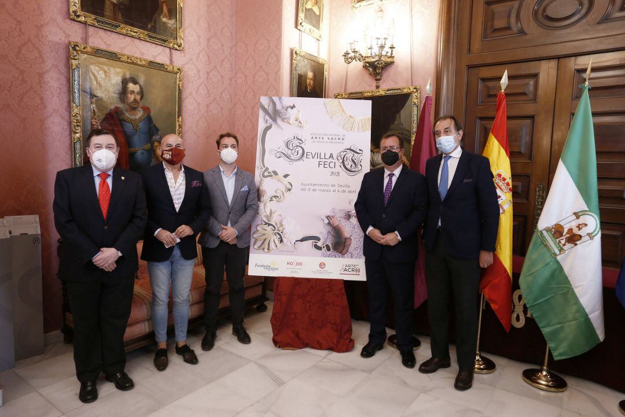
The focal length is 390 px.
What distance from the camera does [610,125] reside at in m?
3.33

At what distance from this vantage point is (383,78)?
4406 millimetres

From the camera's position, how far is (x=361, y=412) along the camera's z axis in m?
2.42

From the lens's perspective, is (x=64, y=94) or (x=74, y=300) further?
(x=64, y=94)

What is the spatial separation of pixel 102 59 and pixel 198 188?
1.47 m

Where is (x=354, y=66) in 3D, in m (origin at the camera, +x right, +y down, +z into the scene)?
(0.49, -1.67, 4.62)

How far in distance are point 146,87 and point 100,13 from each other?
2.17 ft

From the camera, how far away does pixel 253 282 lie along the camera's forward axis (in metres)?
3.99

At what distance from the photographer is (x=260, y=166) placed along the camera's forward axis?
121 inches

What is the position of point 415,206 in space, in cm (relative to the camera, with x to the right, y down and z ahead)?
(77, -1, 294)

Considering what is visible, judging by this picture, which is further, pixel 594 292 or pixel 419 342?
pixel 419 342

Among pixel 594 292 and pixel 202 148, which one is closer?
pixel 594 292

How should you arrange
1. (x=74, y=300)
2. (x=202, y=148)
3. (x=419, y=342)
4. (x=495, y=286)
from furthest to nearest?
(x=202, y=148), (x=419, y=342), (x=495, y=286), (x=74, y=300)

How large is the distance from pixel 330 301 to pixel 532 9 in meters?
3.18

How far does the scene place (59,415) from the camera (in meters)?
2.29

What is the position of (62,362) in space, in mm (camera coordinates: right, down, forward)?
(-1848, 1139, 2912)

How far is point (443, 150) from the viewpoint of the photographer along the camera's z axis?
275 cm

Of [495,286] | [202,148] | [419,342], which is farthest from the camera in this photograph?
[202,148]

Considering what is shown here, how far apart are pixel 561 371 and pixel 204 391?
8.54 ft

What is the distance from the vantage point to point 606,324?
2.79m

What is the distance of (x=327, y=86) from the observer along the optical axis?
4859 mm

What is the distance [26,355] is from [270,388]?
1.89 m

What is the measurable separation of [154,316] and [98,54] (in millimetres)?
2175
